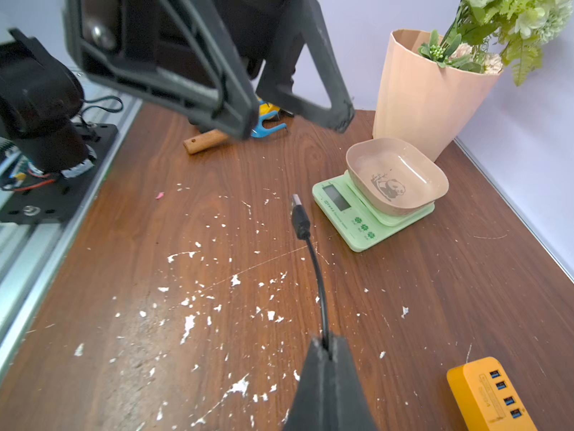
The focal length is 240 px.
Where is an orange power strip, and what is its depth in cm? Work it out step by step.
Pixel: (492, 407)
Edges: (462, 413), (515, 390)
Size in the image = √((515 - 462)² + (413 - 390)²) = 58 px
True size ≈ 5.7 cm
Depth = focal length × true size / size in the image = 240 × 5.7 / 58 = 23.6 cm
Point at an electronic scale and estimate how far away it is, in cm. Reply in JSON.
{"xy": [365, 225], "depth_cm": 36.3}
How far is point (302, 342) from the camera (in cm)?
26.8
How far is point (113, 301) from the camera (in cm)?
26.7
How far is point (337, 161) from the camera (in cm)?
49.0
